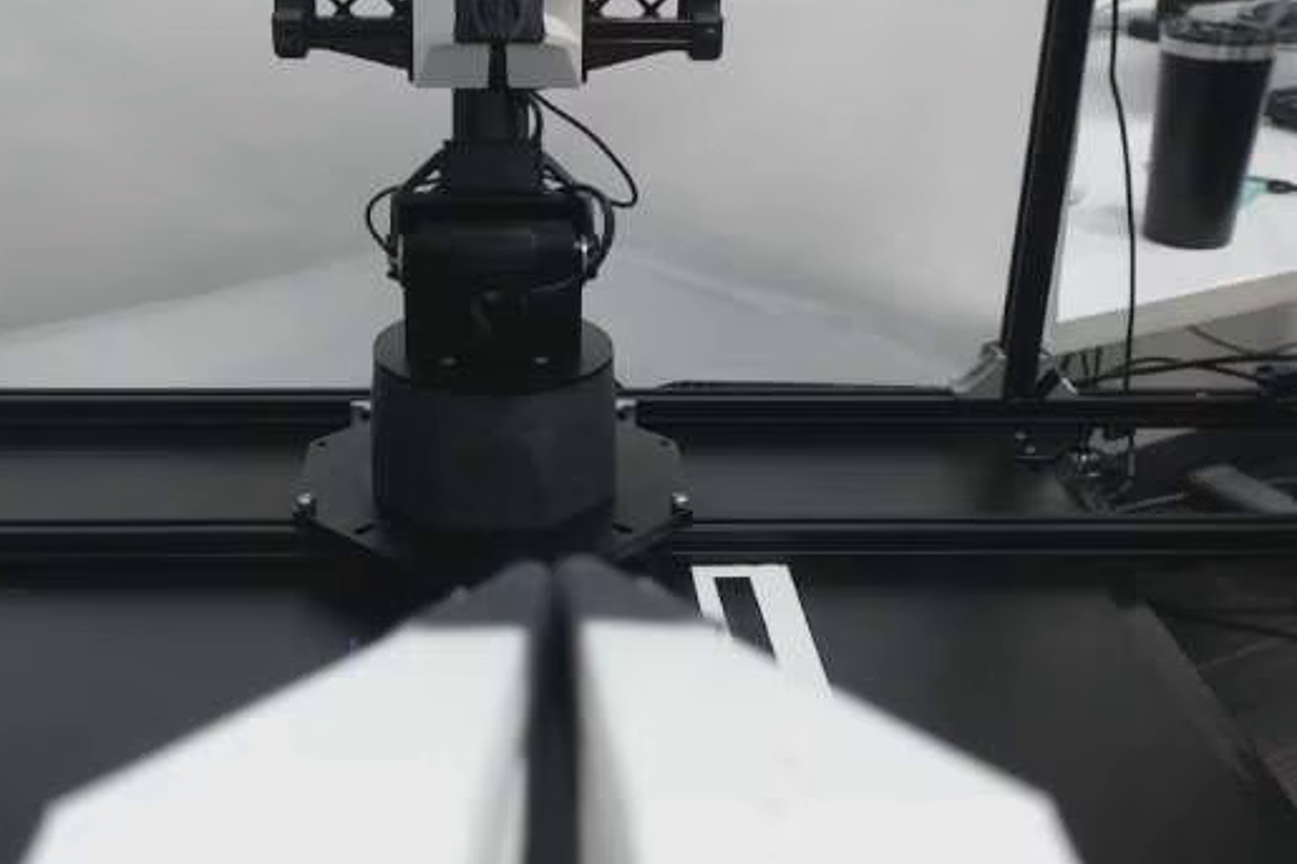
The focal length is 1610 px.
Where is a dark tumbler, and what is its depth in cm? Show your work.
Pixel: (1215, 74)
Opposite edges: (1201, 247), (1219, 23)
Size in the image = √((1219 − 1201)² + (247 − 23)²) = 225 px
Real size ≈ 16.5 cm
Distance = focal length × real size ÷ size in the image = 1610 × 16.5 ÷ 225 = 118.1 cm
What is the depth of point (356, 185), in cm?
100.8
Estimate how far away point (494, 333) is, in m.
0.629
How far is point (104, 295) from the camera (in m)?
1.001
